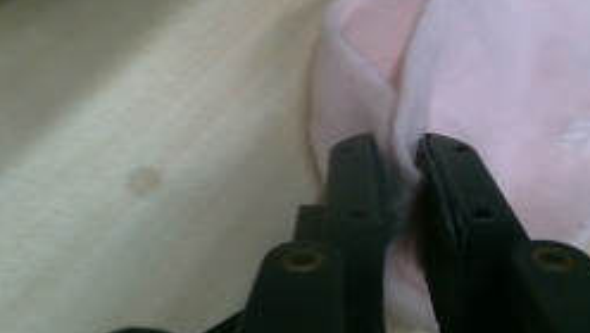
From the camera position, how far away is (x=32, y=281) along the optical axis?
97 mm

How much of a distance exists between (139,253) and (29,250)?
0.060ft

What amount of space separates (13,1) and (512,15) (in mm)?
121

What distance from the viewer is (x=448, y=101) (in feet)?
0.38

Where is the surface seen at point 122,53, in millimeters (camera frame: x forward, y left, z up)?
(113, 36, 24)

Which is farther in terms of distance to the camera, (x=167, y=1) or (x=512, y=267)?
(x=167, y=1)

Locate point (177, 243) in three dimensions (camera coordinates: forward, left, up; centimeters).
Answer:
(10.6, 2.3, -1.5)

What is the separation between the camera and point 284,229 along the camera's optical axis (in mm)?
113

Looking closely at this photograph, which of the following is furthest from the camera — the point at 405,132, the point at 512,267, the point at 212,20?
the point at 212,20

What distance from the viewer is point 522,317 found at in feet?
0.20

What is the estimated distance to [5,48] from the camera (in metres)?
0.11

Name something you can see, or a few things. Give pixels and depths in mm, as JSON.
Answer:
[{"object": "sock", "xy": [560, 63], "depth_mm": 138}]

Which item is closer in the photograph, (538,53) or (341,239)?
(341,239)

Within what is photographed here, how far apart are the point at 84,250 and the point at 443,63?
85 millimetres

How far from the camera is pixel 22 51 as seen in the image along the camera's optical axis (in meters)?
0.11

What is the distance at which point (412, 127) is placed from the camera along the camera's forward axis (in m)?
0.10

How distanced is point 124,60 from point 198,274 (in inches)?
1.86

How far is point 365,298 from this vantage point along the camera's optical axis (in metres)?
0.07
